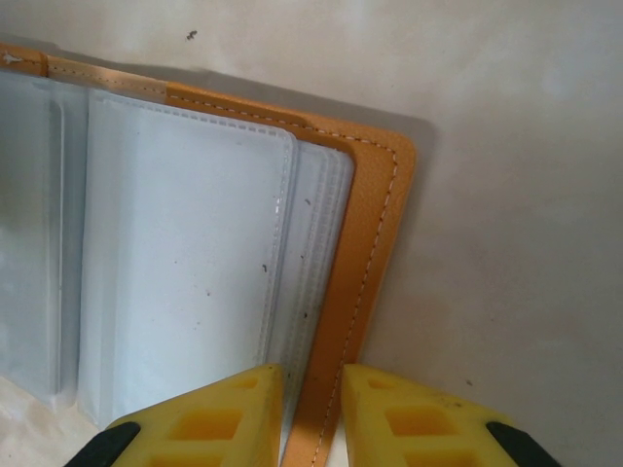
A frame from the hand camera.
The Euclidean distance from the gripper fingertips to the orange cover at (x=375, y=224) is 4 cm.
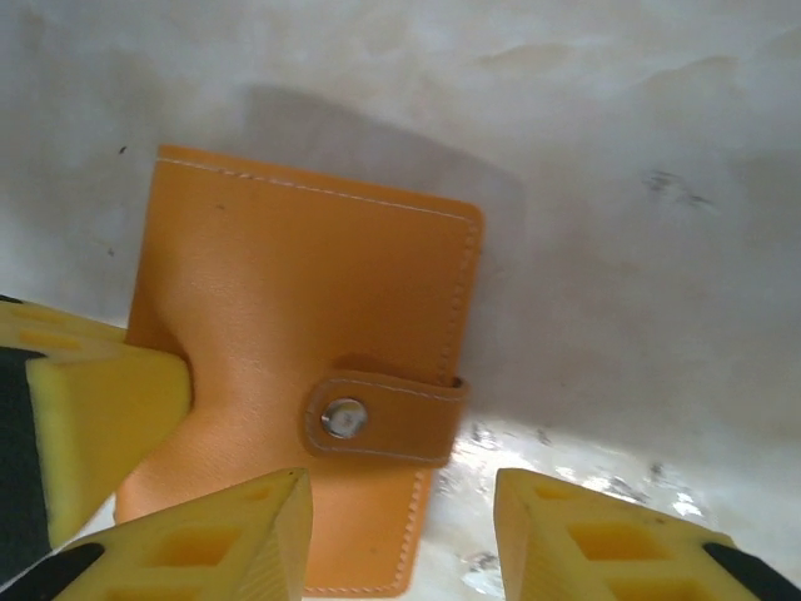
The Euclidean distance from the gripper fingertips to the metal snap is 3 cm.
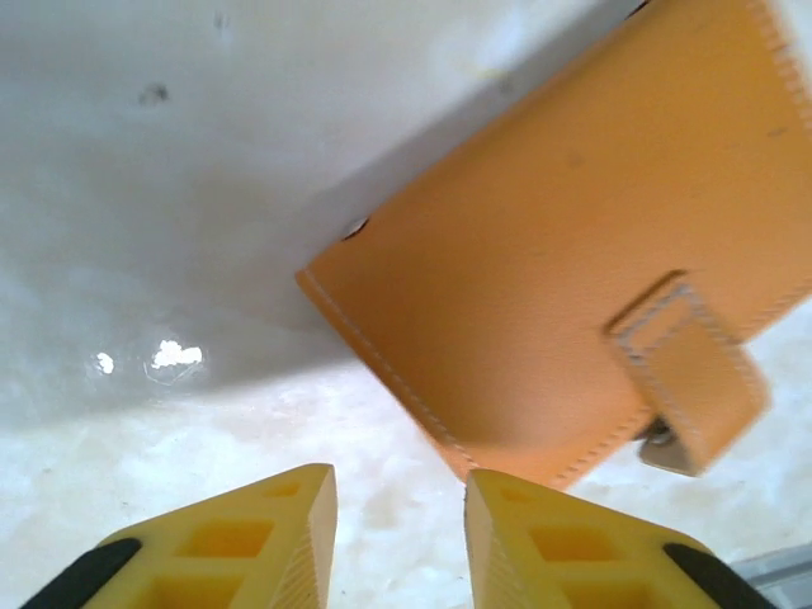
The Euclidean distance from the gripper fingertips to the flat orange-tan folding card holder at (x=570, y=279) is 5 cm.
